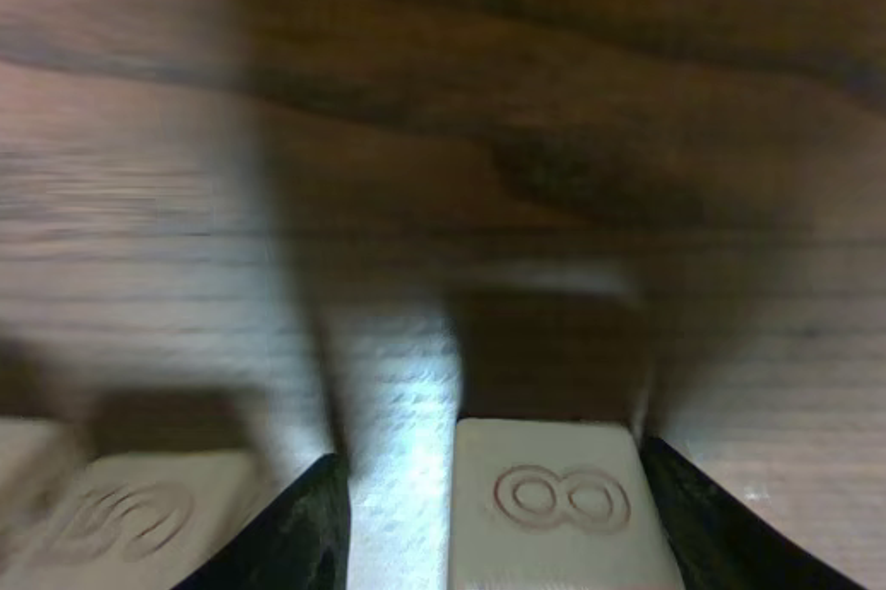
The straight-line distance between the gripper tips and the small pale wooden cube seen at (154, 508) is 5 cm.
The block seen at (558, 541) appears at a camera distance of 7 cm.
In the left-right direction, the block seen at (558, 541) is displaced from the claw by 1 cm right.
